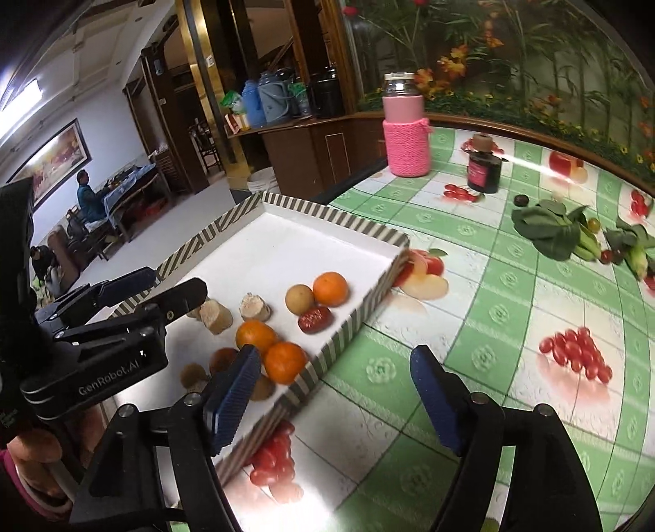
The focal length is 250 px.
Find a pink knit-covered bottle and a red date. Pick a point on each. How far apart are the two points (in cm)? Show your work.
Pink knit-covered bottle: at (405, 131), depth ~ 33.9 cm
Red date: at (314, 319), depth ~ 20.4 cm
Offset across the image ~ 30.0 cm
Depth offset = 33.9 - 20.4 = 13.5 cm
Distance = sqrt(offset across the image**2 + depth offset**2) = sqrt(30.0**2 + 13.5**2) = 32.9 cm
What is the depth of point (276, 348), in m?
0.174
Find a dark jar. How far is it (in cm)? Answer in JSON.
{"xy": [485, 168], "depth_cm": 30.6}
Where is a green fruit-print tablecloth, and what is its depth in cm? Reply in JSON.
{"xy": [512, 327], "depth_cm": 17.6}
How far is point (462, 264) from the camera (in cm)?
23.8
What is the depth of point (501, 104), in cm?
74.3
